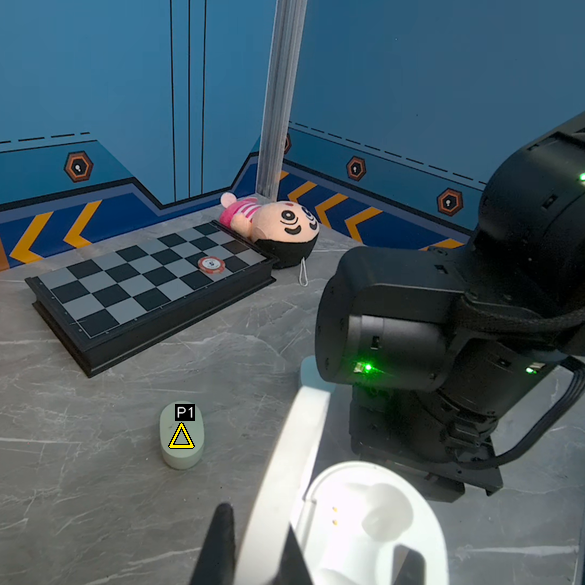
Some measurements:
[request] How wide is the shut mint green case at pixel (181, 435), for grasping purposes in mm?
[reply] 41 mm
